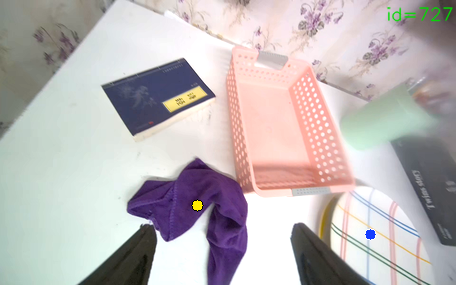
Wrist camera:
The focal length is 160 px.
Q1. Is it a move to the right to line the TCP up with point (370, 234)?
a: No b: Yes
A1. b

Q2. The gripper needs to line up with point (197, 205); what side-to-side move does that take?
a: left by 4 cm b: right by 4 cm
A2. a

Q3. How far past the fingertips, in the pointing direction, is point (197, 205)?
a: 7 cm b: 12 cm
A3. b

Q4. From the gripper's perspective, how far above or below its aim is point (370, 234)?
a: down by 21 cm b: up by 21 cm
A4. a

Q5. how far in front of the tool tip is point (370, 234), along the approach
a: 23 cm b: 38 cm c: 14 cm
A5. c

